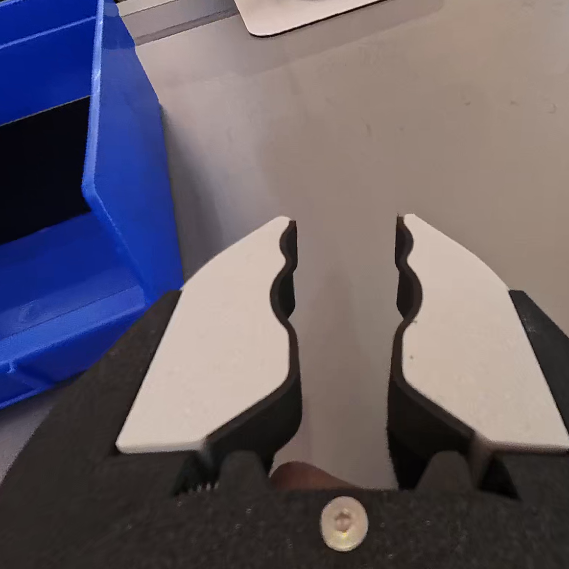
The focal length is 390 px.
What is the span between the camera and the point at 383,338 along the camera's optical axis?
0.632 ft

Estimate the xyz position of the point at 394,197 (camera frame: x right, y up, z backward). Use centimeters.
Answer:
(7.1, 5.6, -23.9)

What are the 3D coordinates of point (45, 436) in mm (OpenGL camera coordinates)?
(-37, -23, -72)

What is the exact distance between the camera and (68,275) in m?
0.280

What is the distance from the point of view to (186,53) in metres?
0.438

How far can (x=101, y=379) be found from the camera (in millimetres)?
80

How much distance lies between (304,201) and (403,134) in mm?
91

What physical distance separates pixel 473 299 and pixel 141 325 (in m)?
0.073

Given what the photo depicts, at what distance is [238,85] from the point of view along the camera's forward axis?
370 mm

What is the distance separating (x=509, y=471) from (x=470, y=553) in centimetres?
1.6

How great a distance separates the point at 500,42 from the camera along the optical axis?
0.980ft

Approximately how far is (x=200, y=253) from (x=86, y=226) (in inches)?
3.88

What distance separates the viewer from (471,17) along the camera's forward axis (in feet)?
1.090

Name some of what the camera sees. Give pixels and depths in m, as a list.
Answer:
- bare grey table [516, 186]: 0.216 m

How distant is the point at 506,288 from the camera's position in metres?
0.085
